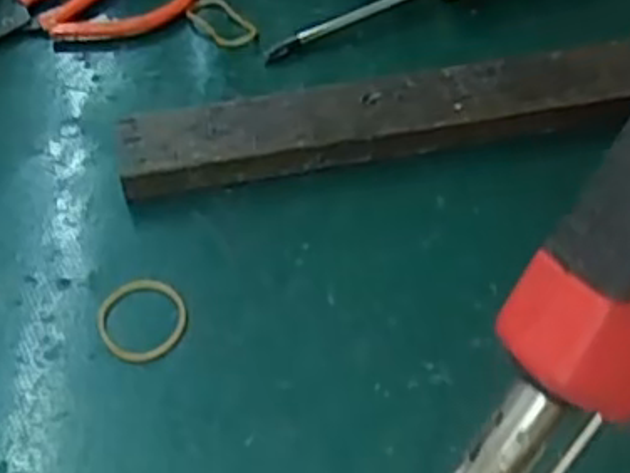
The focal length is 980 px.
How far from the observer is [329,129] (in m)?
0.36

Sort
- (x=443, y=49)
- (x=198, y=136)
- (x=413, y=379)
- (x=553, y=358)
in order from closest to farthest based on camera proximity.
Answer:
1. (x=553, y=358)
2. (x=413, y=379)
3. (x=198, y=136)
4. (x=443, y=49)

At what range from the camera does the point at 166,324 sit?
329 millimetres

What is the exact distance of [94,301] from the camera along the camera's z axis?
338 millimetres

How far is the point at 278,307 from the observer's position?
336 mm

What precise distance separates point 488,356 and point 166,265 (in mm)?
114

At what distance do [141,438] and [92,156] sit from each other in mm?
118

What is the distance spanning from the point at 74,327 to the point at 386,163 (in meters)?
0.13

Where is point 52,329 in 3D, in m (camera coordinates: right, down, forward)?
(-0.087, 0.031, 0.329)

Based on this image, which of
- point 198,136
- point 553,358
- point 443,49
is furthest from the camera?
point 443,49

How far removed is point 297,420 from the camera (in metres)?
0.31

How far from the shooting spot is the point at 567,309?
0.654 feet

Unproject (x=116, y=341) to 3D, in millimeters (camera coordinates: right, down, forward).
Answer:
(-66, 34, 327)

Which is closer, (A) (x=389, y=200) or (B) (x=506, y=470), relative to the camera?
(B) (x=506, y=470)

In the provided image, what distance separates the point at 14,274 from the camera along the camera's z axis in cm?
34.3

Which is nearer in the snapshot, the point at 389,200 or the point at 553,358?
the point at 553,358

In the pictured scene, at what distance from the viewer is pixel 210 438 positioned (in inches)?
12.08

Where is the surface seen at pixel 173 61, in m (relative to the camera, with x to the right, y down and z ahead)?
(-0.059, -0.073, 0.406)

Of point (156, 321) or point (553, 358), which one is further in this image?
point (156, 321)

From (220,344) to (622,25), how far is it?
0.24 m

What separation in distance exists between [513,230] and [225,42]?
14.7 cm

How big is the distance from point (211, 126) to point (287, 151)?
30mm

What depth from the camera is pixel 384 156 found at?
369 millimetres
